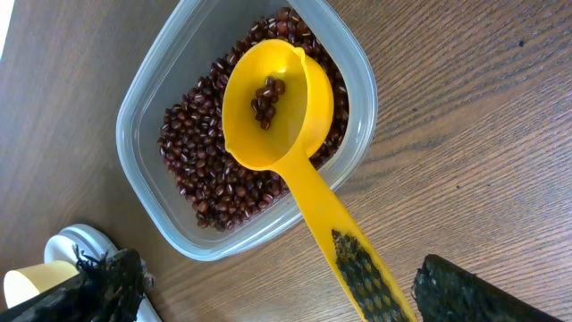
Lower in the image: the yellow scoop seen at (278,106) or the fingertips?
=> the fingertips
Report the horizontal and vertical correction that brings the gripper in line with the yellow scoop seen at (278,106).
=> left 0.4 cm / up 2.8 cm
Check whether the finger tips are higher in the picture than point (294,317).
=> yes
